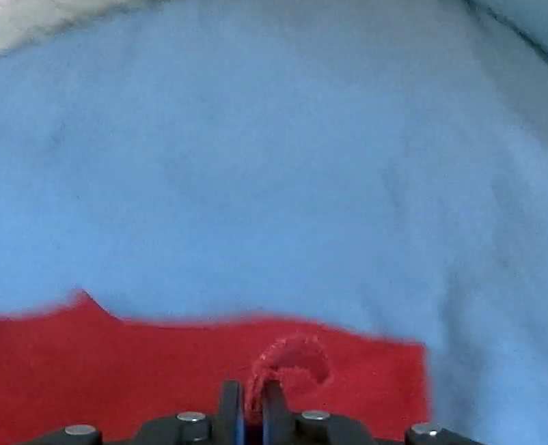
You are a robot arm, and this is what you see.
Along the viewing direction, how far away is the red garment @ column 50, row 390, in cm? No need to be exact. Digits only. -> 26
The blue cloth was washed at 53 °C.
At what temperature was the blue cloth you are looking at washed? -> It was washed at 53 °C.
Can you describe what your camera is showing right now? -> A black gripper is at a piece of red fabric with a small fold pinched up, lying against a larger blue cloth.
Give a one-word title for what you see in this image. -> Fabric
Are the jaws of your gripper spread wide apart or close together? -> Close together
